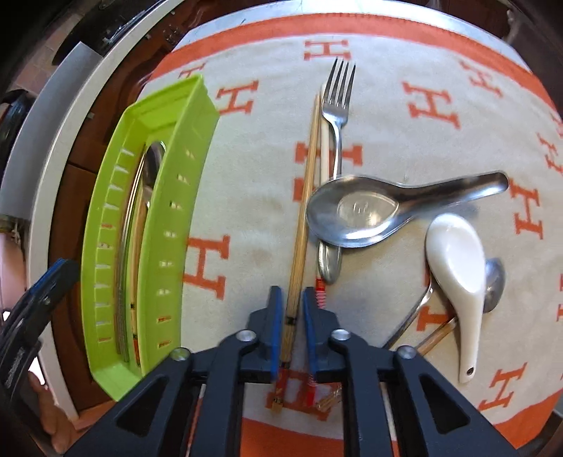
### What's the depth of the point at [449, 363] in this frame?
10.0cm

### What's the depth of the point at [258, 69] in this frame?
16.4cm

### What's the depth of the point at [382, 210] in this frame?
12.2cm

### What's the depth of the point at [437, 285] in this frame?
11.0cm

